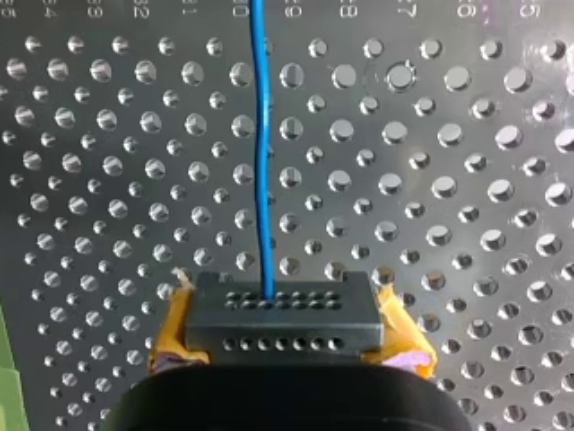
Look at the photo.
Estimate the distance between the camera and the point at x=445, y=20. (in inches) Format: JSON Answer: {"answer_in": 7.5}
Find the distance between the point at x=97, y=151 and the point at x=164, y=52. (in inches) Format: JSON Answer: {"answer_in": 2.1}
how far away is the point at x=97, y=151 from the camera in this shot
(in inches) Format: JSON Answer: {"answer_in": 9.3}
